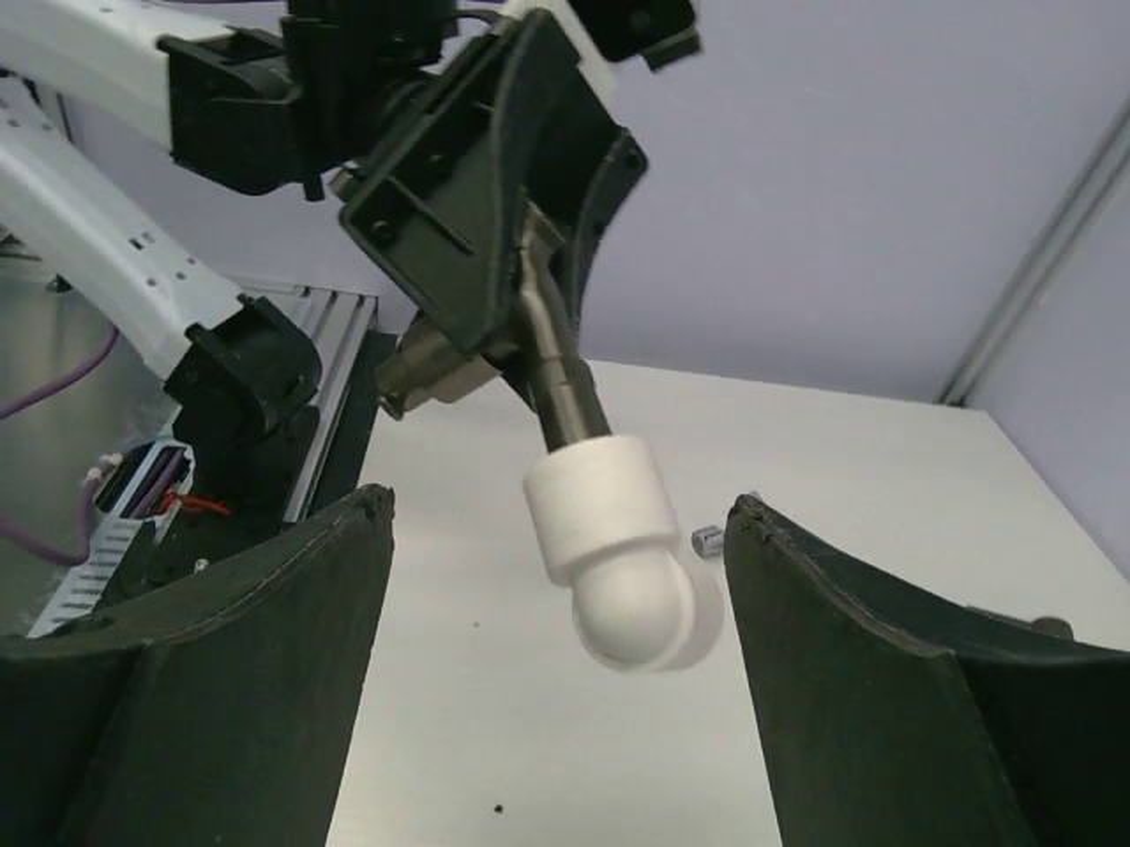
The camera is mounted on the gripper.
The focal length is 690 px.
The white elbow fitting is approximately 3.0 cm in width.
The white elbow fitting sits 16.1 cm from the camera.
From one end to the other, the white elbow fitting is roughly 6.0 cm.
